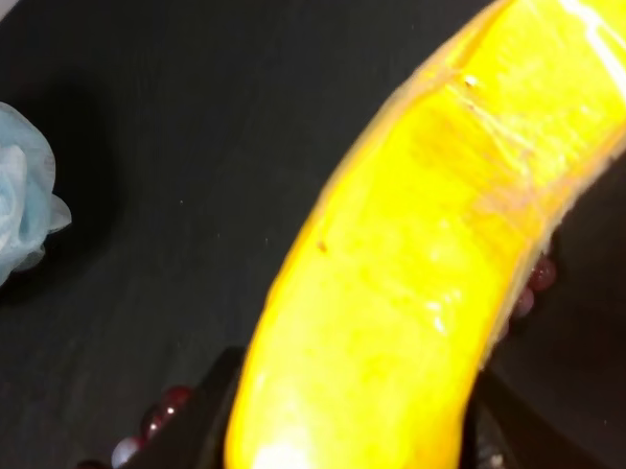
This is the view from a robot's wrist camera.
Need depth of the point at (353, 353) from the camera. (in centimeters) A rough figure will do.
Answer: 7
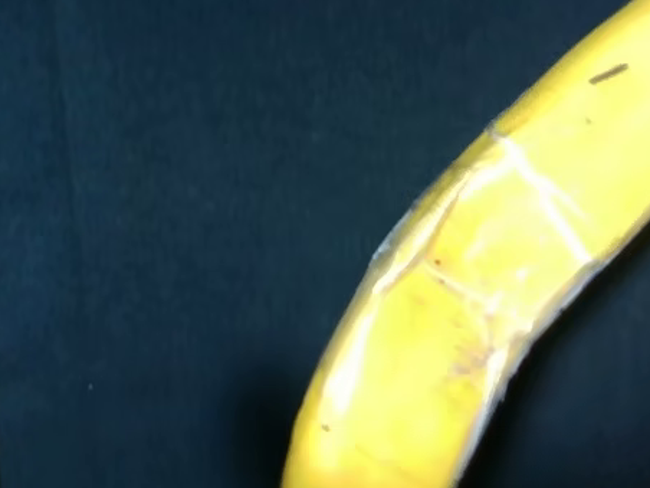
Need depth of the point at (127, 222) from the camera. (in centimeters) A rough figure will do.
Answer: 18
